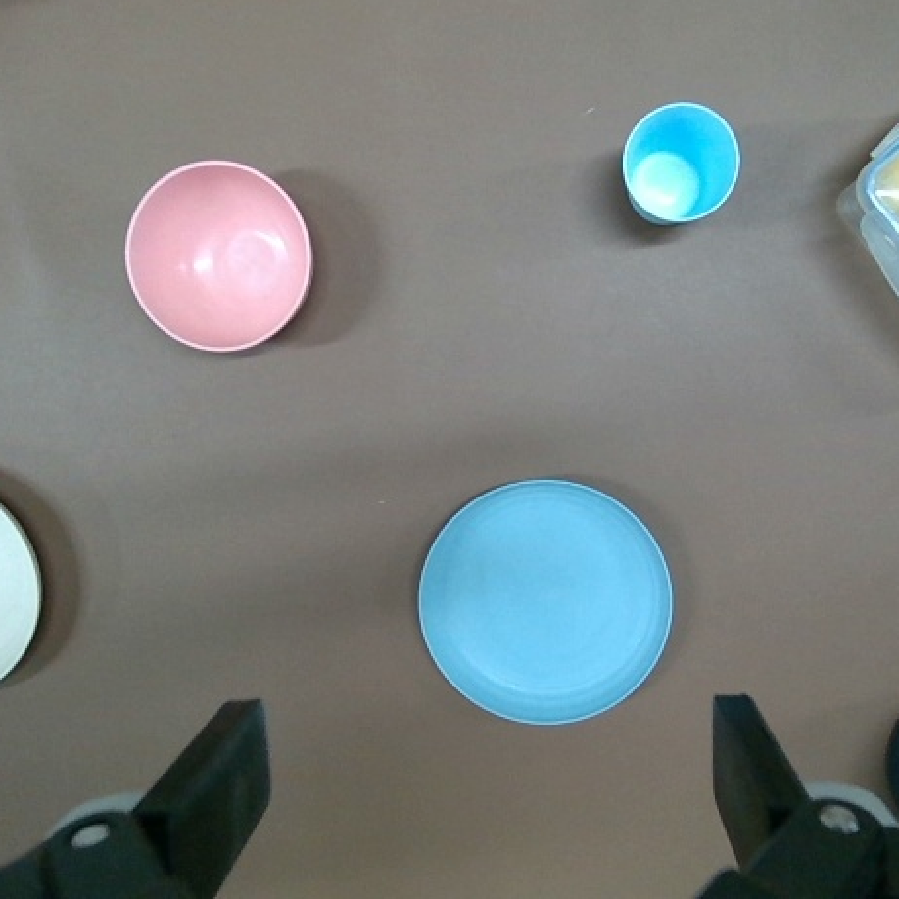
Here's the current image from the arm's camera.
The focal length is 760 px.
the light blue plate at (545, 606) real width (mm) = 202
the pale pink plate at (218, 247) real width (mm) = 132
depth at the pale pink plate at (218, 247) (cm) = 58.6
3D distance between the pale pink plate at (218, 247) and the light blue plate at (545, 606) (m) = 0.383
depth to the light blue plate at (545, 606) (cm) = 61.6
